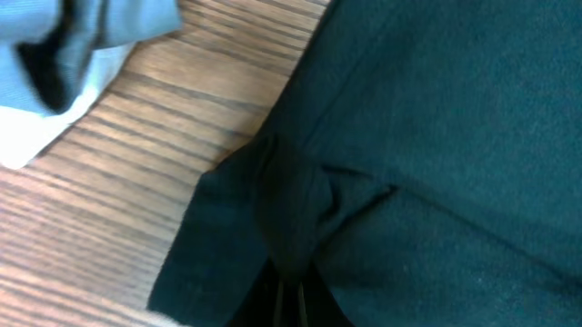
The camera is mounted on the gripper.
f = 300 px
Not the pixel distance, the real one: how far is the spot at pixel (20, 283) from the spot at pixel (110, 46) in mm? 129 millimetres
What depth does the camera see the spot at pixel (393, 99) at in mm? 111 millimetres
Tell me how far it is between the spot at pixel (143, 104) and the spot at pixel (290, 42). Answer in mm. 64 millimetres
